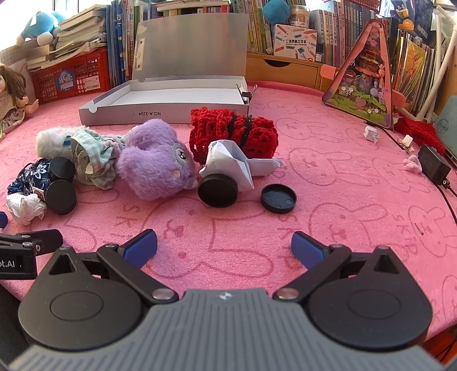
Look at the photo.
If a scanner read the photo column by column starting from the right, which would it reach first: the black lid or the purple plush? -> the black lid
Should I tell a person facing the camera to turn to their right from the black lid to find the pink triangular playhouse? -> no
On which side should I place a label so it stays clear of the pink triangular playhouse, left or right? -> left
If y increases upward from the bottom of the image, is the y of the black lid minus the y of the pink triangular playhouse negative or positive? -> negative
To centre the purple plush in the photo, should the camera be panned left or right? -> left
